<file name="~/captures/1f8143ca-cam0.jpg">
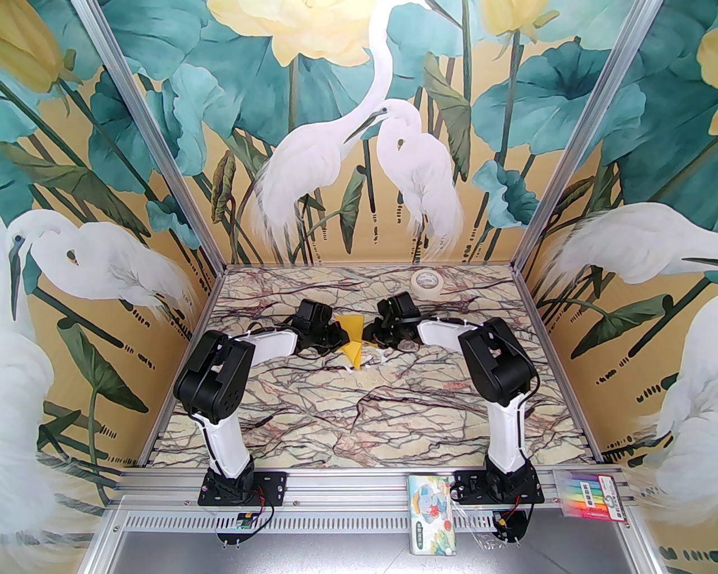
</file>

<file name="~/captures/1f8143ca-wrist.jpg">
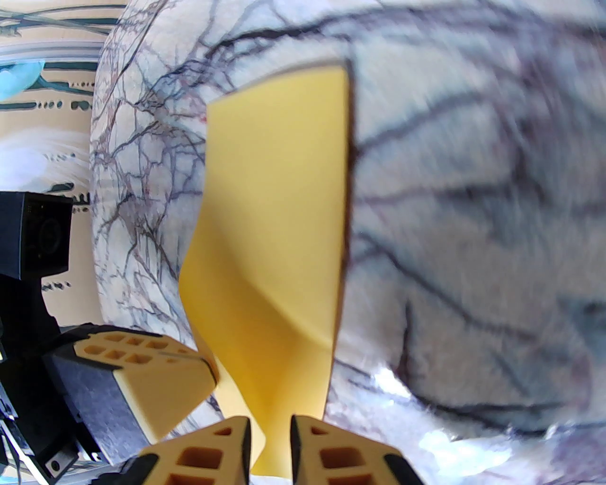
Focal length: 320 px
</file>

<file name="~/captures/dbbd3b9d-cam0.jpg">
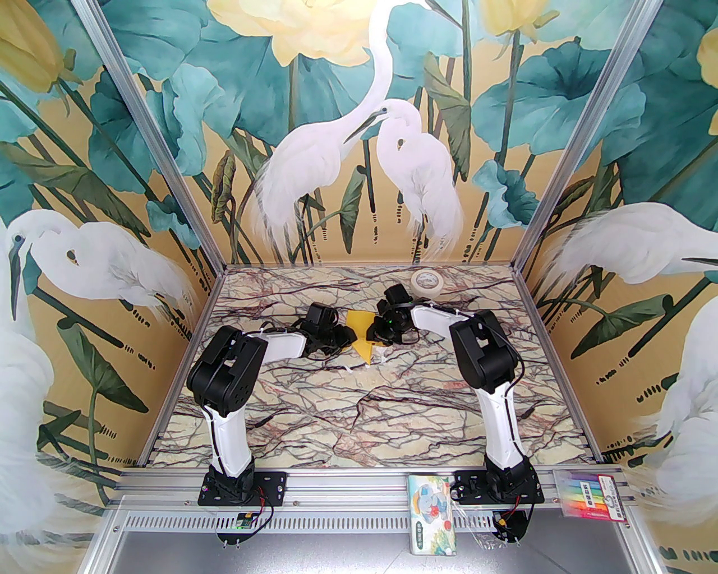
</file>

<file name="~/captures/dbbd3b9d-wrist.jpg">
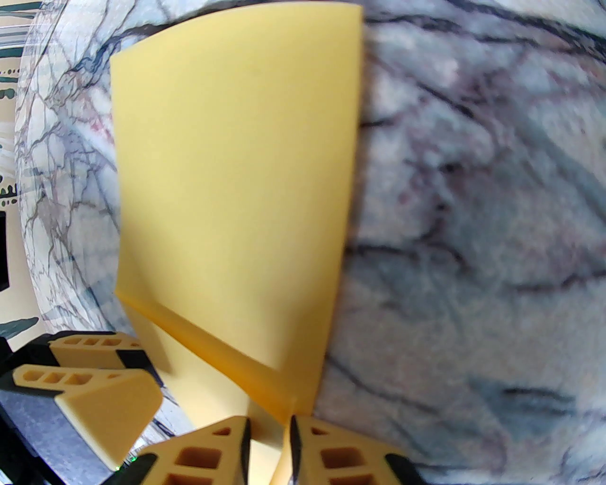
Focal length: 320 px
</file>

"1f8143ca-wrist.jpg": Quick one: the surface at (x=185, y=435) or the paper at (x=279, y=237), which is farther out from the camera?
the paper at (x=279, y=237)
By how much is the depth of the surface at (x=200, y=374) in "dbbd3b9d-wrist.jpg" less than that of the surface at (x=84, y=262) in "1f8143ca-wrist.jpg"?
44.2 cm
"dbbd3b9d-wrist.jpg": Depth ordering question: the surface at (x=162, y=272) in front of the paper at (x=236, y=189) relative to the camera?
no
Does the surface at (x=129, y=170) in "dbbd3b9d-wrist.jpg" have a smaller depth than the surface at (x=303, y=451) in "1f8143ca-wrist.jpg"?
no
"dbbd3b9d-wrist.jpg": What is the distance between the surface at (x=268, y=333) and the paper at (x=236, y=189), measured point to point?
around 4.1 cm
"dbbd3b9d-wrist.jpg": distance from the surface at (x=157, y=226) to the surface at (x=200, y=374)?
around 5.7 cm
